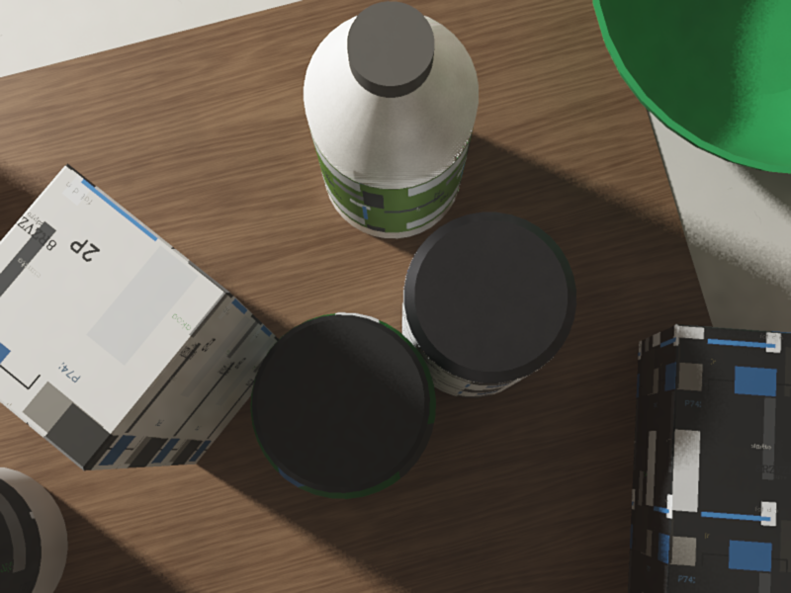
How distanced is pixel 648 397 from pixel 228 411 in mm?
192

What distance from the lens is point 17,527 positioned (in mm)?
472

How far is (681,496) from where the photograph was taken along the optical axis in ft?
1.52

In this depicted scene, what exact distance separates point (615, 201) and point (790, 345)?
0.12 meters

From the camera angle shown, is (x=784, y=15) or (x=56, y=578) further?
(x=784, y=15)

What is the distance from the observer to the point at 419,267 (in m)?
0.43

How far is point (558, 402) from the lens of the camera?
1.787ft

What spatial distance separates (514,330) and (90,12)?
292 mm

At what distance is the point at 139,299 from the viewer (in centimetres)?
35.5

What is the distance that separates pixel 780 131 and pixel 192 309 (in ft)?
1.07

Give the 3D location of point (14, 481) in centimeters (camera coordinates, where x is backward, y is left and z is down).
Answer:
(-51.2, 17.2, 8.3)

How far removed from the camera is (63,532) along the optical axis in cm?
53.2

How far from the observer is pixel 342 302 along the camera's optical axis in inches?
21.72

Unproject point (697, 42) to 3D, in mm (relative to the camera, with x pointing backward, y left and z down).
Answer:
(-565, -150, -127)

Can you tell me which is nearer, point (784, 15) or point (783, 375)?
point (783, 375)

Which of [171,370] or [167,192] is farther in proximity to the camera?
[167,192]

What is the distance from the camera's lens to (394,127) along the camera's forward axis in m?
0.41
